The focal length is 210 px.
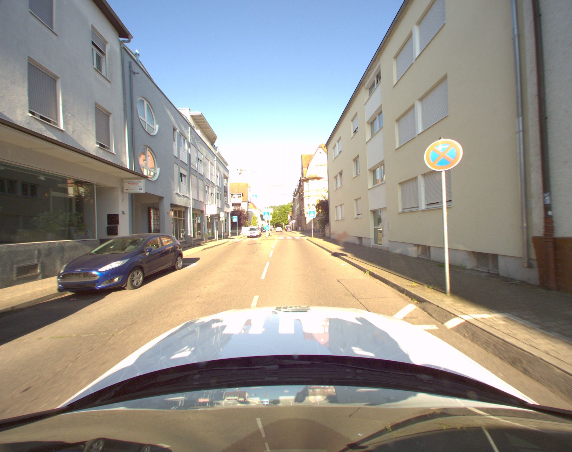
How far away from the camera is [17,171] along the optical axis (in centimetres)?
684

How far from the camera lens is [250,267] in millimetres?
7776

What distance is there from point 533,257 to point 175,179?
18.7 meters

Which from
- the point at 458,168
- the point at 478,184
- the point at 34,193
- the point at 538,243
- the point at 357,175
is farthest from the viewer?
the point at 357,175

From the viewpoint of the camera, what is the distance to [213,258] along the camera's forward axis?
11.1m

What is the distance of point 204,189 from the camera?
74.5 feet

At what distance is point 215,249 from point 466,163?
49.5 feet

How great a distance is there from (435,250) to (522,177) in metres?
3.34

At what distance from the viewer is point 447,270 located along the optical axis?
5.95 metres

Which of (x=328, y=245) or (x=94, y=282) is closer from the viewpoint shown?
(x=94, y=282)

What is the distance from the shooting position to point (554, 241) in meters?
3.96

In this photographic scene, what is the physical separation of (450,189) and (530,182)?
220cm

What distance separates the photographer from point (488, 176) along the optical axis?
210 inches

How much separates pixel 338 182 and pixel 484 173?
13.5m

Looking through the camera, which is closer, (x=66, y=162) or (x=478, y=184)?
(x=478, y=184)

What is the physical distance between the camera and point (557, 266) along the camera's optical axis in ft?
12.9

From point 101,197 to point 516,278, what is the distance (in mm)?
15014

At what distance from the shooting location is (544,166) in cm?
406

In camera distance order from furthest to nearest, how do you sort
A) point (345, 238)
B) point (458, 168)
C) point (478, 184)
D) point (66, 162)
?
1. point (345, 238)
2. point (66, 162)
3. point (458, 168)
4. point (478, 184)

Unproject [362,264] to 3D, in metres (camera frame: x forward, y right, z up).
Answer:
(7.40, 2.52, -1.37)

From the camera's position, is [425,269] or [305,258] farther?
[305,258]

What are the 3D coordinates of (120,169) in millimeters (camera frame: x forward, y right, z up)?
(9112, -7204, 2311)

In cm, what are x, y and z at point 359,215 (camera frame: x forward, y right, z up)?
(1445, 471, 61)
